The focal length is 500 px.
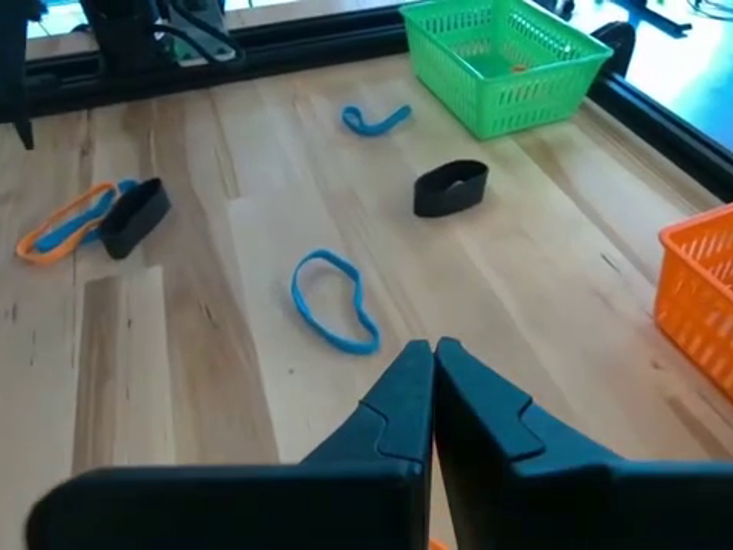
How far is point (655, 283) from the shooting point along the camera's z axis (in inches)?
10.92

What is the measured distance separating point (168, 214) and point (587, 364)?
0.900ft

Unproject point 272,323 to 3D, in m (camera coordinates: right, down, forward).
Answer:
(-0.051, 0.026, 0.272)

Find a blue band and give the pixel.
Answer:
(333, 301)

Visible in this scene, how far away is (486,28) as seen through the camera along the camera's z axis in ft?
1.52

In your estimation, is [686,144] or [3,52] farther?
[686,144]

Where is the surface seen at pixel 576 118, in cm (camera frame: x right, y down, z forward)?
(17.3, -12.9, 39.9)

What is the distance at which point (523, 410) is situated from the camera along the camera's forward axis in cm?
7.0

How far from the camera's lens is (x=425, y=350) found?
0.315ft

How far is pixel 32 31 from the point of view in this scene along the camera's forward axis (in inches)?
21.74

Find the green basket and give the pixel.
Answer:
(504, 61)

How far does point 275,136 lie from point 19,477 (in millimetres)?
277

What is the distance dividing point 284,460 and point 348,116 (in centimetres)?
28.5

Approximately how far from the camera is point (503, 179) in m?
0.35

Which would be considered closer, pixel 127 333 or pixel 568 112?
pixel 127 333

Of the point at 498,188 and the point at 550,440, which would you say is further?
the point at 498,188

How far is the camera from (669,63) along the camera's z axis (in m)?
2.27

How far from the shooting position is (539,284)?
0.921ft

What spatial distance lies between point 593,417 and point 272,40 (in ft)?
1.47

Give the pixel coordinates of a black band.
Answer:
(448, 187)
